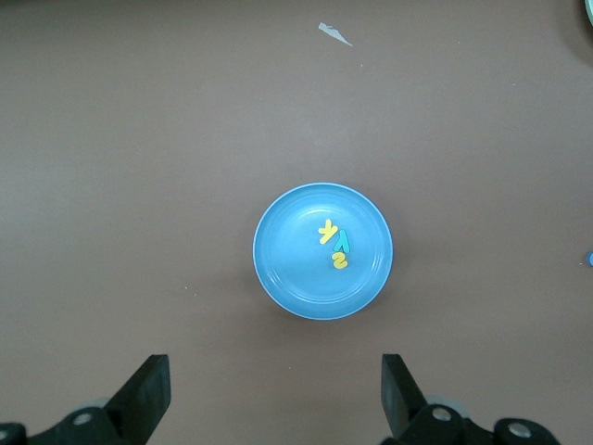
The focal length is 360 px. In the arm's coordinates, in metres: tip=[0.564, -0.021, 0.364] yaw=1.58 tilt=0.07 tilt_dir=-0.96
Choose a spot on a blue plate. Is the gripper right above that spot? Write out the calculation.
Blue plate: at (328, 280)
Where the gripper would land: (307, 236)
Gap right in the image ≈ 0.029 m
Gap up in the image ≈ -0.065 m
Image right, in the arm's axes = (cos(yaw), sin(yaw)) = (cos(1.58), sin(1.58)) = (-0.009, 1.000)
Image up, in the arm's axes = (-sin(yaw), cos(yaw)) = (-1.000, -0.009)
Move = gap right * image right + gap up * image up = 0.029 * (-0.009, 1.000) + (-0.065) * (-1.000, -0.009) = (0.065, 0.030) m
New position = tip + move = (0.564, -0.021) + (0.065, 0.030) = (0.629, 0.009) m
Distance to move = sqrt(0.065^2 + 0.030^2) = 0.072 m
Lined up (within 0.02 m)? 0.072 >= 0.02, so no
